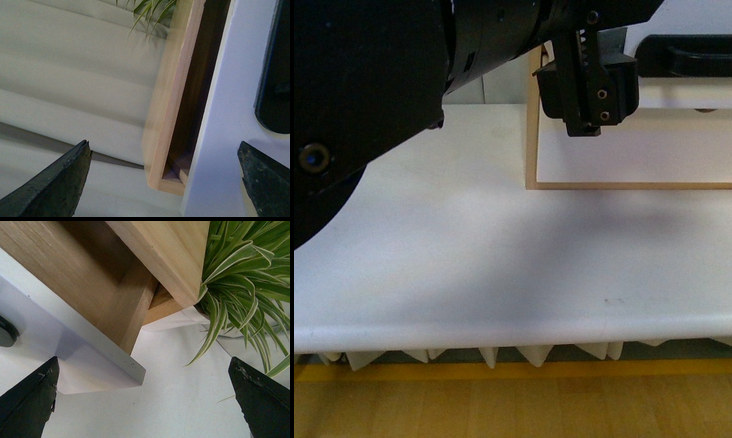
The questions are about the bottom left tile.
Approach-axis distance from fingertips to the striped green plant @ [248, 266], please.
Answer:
approximately 0.157 metres
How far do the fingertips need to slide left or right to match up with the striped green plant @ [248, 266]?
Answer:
0.135 metres right
